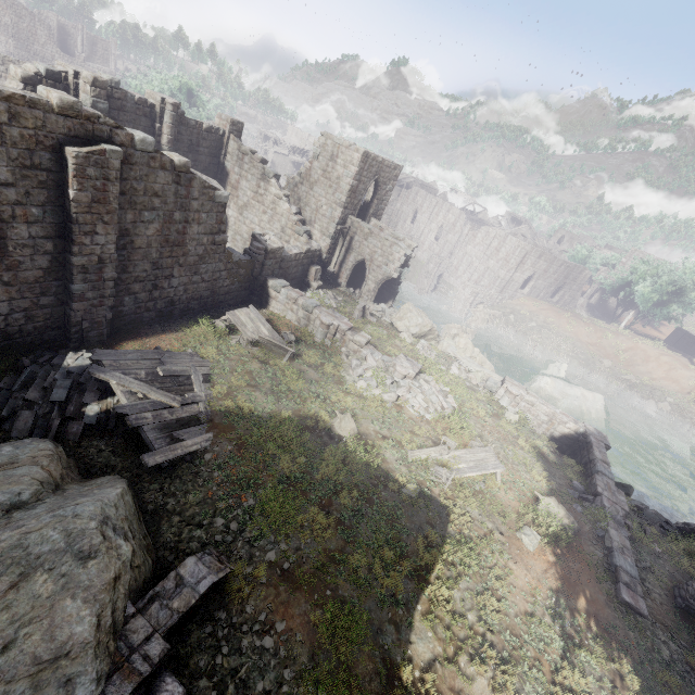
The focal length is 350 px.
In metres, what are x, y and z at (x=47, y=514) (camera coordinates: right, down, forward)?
(-5.20, 2.89, 6.02)

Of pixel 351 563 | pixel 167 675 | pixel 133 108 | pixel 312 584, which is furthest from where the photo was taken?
pixel 133 108

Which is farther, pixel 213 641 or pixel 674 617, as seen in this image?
pixel 674 617

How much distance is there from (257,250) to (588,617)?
1925cm

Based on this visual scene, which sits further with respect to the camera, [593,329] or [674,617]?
[593,329]

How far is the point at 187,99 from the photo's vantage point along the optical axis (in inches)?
2825

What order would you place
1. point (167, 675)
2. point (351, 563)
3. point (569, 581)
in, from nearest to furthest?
point (167, 675) → point (351, 563) → point (569, 581)

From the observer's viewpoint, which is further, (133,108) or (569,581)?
(133,108)

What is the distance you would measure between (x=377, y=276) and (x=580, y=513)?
19185 millimetres

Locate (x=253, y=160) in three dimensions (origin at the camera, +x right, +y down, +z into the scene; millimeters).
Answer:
(-6331, -12626, 23422)

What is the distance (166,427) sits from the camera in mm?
9977

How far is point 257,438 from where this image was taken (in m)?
11.4

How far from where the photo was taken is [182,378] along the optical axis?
1203 centimetres

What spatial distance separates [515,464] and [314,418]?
348 inches

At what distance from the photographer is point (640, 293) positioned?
43312mm

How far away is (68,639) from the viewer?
512 cm

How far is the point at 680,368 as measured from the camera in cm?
3772

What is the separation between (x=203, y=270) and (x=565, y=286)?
173 feet

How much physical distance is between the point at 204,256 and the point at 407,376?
35.7 ft

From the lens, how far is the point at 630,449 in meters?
28.5

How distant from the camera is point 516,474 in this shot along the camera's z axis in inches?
557

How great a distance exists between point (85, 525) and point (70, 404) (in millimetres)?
4937

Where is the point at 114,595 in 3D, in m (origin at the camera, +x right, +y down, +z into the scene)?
(-3.91, 4.17, 5.84)
